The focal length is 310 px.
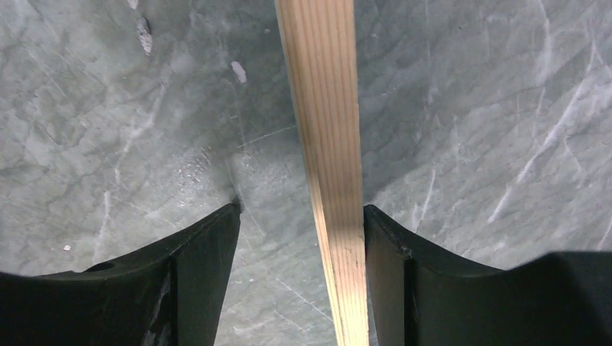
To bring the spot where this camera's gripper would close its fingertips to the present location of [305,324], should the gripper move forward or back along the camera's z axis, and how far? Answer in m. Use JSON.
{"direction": "forward", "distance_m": 0.074}

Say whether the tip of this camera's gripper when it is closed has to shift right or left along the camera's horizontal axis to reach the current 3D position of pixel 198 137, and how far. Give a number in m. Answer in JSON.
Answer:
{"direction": "left", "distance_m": 0.040}

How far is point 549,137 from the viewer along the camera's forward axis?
5.75 inches

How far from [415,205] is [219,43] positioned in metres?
0.120

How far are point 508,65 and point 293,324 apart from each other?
201mm

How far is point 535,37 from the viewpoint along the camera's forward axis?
0.117 meters

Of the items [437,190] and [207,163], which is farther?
[437,190]

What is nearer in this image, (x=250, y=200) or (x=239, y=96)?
(x=239, y=96)

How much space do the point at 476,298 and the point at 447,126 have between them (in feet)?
0.340

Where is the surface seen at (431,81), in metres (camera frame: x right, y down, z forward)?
(0.048, -0.036, 0.124)

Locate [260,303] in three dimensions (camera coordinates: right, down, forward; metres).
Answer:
(-0.033, 0.085, 0.201)

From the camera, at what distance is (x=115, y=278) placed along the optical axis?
6.0 centimetres

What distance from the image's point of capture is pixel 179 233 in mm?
103

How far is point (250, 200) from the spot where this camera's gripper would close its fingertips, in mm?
24

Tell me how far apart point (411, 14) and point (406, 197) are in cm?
8.6

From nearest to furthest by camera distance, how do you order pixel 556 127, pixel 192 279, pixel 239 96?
pixel 192 279 < pixel 239 96 < pixel 556 127

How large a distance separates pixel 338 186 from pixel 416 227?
0.076 m

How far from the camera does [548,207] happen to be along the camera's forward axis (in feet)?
0.575

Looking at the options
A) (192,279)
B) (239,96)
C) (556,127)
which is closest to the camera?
(192,279)

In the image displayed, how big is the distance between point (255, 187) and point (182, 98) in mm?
50

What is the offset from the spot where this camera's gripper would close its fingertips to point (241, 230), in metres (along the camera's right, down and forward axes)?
(-0.030, 0.012, 0.012)

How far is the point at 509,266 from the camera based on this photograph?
0.680 feet

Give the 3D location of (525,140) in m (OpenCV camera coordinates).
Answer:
(0.101, -0.014, 0.146)

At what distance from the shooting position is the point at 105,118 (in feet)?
0.391

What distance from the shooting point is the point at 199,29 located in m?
0.104

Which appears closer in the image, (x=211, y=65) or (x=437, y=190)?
(x=211, y=65)

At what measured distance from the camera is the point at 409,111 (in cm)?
13.1
